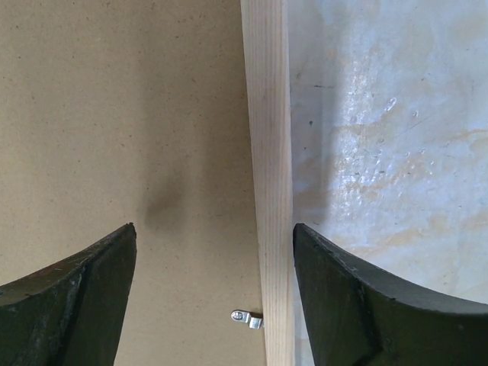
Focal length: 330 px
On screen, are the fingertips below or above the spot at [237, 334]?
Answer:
above
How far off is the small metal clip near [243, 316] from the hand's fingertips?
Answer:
6.9 centimetres
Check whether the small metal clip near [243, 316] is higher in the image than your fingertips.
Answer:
no
